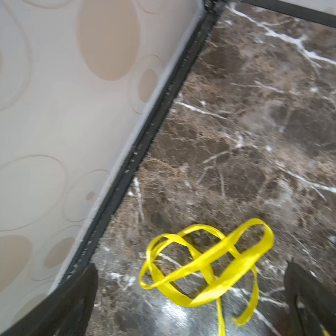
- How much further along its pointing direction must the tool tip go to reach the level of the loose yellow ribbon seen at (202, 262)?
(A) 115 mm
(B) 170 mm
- (A) 115 mm
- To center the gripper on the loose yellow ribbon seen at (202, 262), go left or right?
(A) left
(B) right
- (B) right
